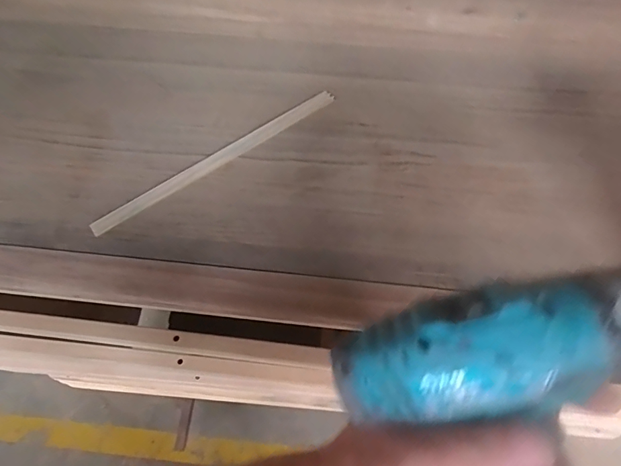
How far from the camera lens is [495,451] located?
7.53 inches

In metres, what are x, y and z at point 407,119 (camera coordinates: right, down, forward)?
(0.120, -0.140, 0.520)

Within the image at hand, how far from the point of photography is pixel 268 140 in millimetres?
512

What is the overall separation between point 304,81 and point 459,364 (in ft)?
1.43

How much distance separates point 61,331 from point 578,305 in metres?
0.56

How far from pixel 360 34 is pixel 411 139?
0.528ft

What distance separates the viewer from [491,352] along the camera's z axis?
0.18 metres

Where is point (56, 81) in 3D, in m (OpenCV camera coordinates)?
(-0.335, -0.200, 0.557)

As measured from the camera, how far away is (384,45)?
1.833 ft

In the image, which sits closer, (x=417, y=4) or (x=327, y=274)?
(x=327, y=274)

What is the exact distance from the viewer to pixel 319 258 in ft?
1.45

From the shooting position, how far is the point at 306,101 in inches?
20.79

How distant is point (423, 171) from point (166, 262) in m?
0.31

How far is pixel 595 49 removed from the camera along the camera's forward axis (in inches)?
21.68

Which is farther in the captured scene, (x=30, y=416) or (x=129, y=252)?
(x=30, y=416)

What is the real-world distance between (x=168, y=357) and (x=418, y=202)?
0.37m

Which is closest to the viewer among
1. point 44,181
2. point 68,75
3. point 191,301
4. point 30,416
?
point 191,301

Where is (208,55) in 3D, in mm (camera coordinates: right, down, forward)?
(-147, -255, 608)

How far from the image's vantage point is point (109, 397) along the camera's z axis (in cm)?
134.1

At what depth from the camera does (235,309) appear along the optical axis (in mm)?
433

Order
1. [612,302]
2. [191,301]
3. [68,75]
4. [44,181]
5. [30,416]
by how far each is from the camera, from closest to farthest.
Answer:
[612,302]
[191,301]
[44,181]
[68,75]
[30,416]

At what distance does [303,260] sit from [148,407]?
3.807 feet

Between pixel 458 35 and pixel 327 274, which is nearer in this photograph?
pixel 327 274
